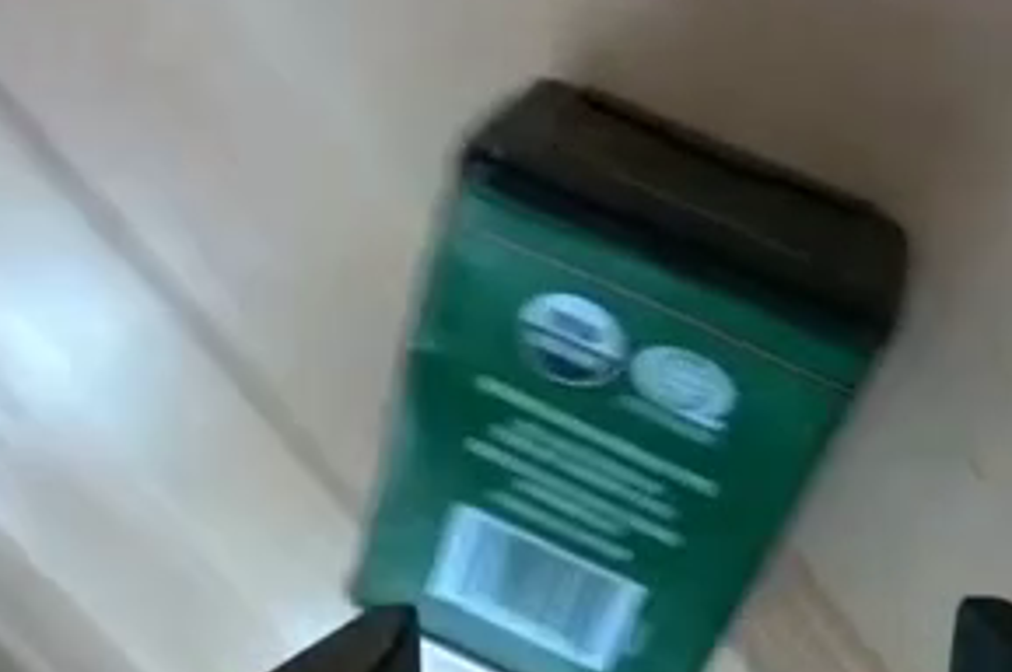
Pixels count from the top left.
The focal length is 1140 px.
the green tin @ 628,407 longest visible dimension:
8.4cm
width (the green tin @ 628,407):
5.5cm
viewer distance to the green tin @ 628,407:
14.7cm
